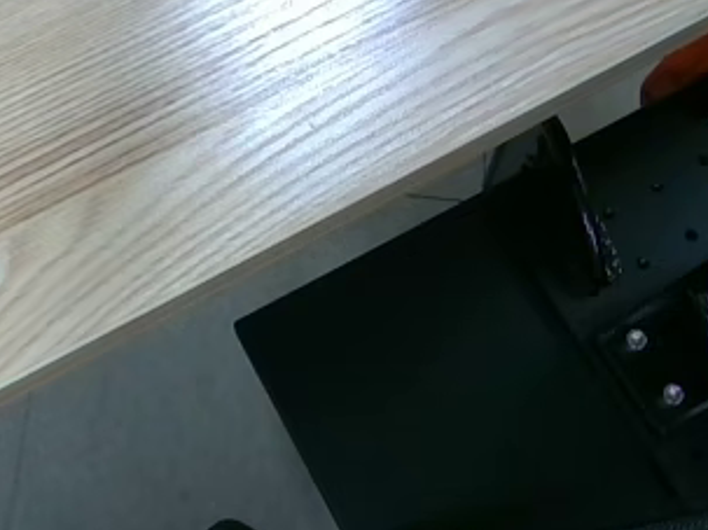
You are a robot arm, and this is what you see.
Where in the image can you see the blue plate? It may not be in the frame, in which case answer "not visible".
not visible
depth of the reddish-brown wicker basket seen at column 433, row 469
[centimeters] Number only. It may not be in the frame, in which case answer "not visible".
not visible
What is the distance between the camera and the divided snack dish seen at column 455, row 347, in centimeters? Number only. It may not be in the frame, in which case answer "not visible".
not visible
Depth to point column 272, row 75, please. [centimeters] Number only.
24.7
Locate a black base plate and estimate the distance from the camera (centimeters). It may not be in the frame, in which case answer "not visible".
column 505, row 360, 46.3 centimeters
